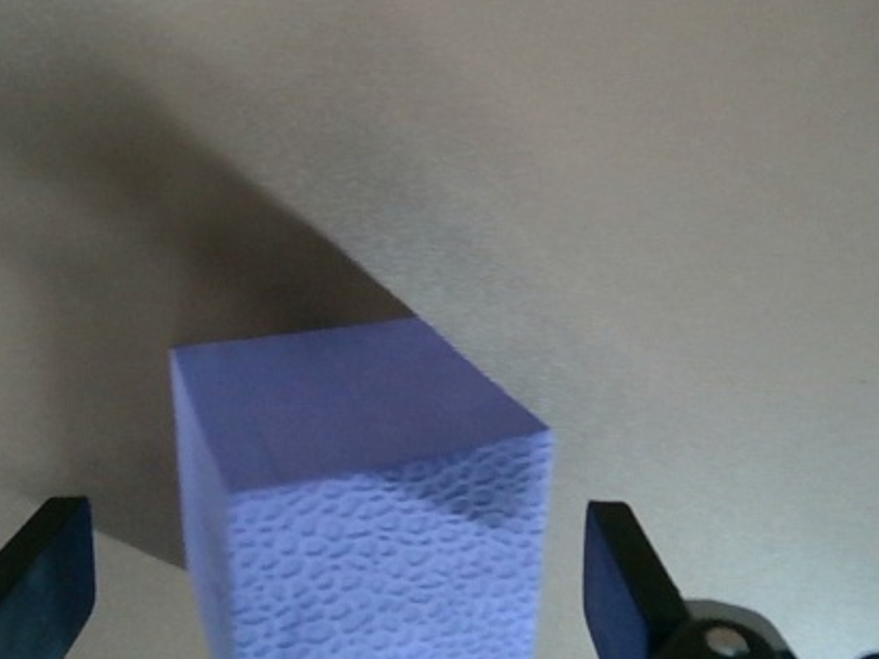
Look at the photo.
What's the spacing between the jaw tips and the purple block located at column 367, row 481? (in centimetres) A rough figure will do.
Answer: 3 centimetres.
